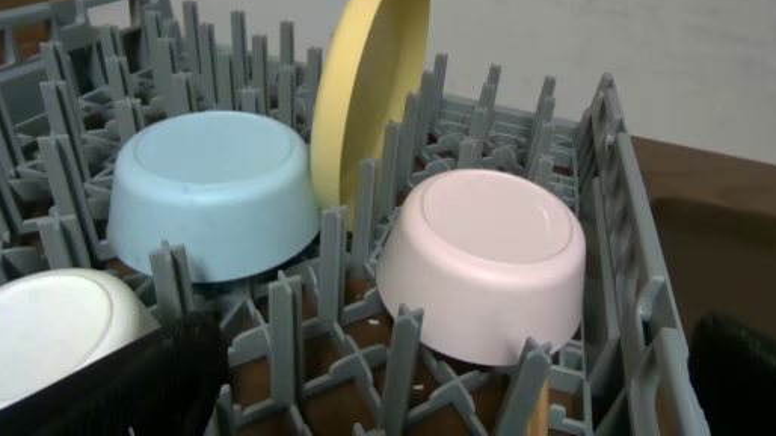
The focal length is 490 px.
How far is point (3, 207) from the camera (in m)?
0.30
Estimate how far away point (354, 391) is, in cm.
25.8
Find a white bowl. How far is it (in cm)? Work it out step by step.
Pixel: (482, 260)
Edge pixels: (380, 260), (583, 274)
Apparent size = √((583 - 380)² + (274 - 260)²) = 203 px
Real size ≈ 10.3 cm
Depth = focal length · real size / apparent size = 490 · 10.3 / 203 = 24.9 cm
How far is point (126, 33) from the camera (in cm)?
49.8
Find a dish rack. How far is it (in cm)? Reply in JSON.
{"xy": [65, 101], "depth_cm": 36.1}
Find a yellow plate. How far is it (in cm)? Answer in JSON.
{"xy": [344, 133], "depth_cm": 26.2}
